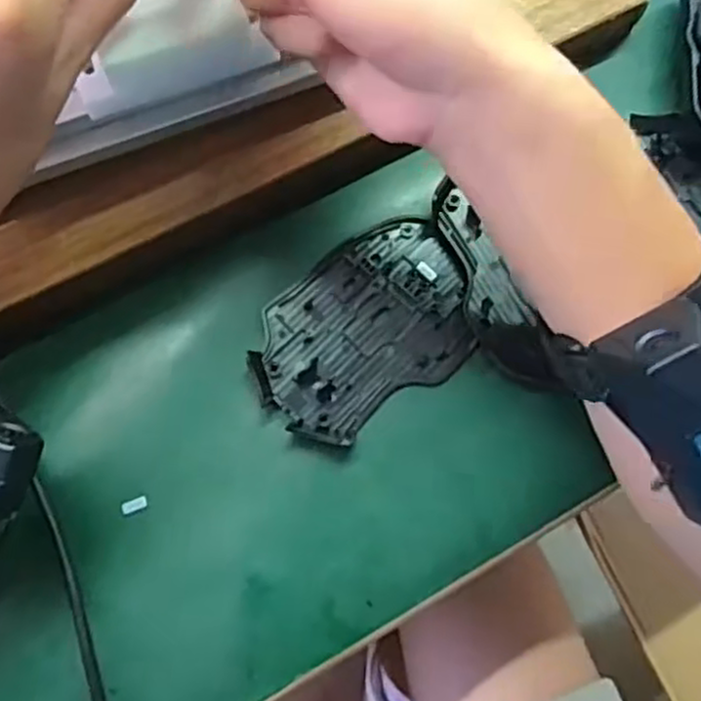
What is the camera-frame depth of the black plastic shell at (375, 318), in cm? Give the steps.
Edges: (261, 403), (458, 267)
Physical size parallel to the image plane ≈ 10.8 cm
Size in the image = sqrt((458 - 261)^2 + (403 - 267)^2) = 239 px
Focal length ≈ 720 px
Distance from the camera = focal length * physical size / size in the image = 720 * 10.8 / 239 = 32.5 cm
